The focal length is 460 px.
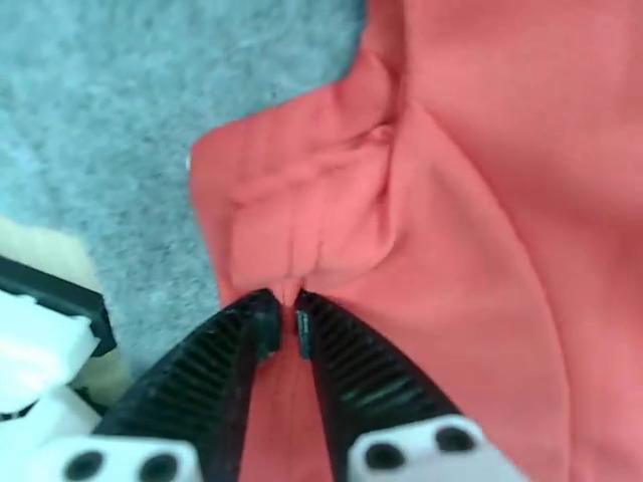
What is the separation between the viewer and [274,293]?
0.390ft

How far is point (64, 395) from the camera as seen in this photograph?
12.9 cm

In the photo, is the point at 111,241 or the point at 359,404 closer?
the point at 359,404

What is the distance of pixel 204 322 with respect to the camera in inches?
4.31

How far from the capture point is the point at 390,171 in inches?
3.97

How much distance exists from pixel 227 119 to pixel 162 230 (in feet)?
0.108

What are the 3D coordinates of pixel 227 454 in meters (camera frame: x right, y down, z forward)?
(-0.017, 0.043, 0.089)

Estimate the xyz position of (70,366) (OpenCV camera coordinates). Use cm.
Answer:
(-6.6, 3.6, 12.4)

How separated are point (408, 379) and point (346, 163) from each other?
0.047 meters

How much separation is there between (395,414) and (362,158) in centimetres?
5.2

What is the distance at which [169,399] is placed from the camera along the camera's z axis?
0.089 meters

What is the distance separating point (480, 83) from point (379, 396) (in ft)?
0.211

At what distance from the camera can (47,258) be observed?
0.401 ft

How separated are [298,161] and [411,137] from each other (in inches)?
0.97

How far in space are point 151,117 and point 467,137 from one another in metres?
0.068

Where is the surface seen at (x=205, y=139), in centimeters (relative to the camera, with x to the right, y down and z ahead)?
(-2.5, -2.1, 10.2)

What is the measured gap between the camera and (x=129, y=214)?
0.363 feet

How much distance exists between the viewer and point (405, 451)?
2.98 inches

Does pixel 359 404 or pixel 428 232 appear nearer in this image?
pixel 359 404

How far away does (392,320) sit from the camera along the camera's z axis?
0.387ft
